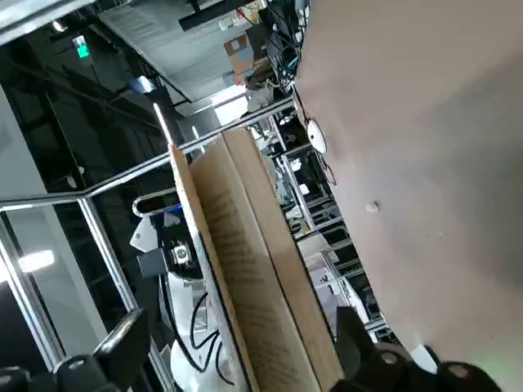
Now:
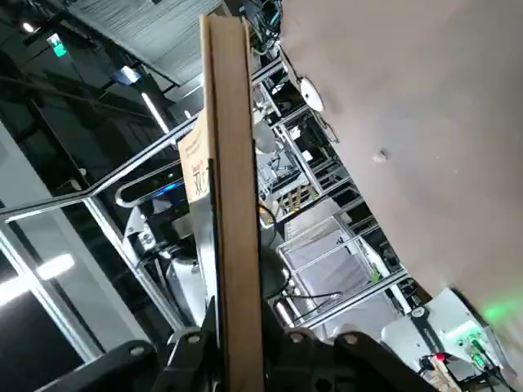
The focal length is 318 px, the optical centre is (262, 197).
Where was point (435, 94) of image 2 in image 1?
[428, 162]
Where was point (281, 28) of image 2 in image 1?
[297, 72]
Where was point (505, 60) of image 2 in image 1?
[488, 149]
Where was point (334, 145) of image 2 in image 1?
[331, 187]
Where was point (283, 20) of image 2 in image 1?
[300, 65]
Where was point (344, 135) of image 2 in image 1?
[342, 180]
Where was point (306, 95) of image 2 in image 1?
[311, 136]
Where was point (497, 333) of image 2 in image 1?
out of view
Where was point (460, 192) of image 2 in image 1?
[442, 254]
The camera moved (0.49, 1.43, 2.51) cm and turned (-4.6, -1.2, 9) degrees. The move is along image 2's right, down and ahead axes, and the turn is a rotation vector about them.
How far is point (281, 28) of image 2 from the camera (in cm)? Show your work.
Match in image 1: (297, 72)
Lens distortion: small
With the camera's turn undone = (297, 72) rotated by (4.6, 1.2, -9) degrees = (282, 37)
Shift in y = 37 - 28 = 9 px, too small to triangulate
Depth by eye ≈ 108.6 cm
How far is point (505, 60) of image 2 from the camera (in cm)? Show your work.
Match in image 1: (488, 149)
Lens distortion: small
With the camera's turn undone = (488, 149) rotated by (4.6, 1.2, -9) degrees = (490, 85)
Shift in y = 85 - 60 = 25 px
Pixels from centre = 85 - 197 = -112 px
Depth = (focal length × move down - pixels from centre × move ahead) / shift = (318 × 1.43 - (-112) × 2.51) / 25 = (454.74 - (-281.12)) / 25 = 735.86 / 25 = 29.4 cm
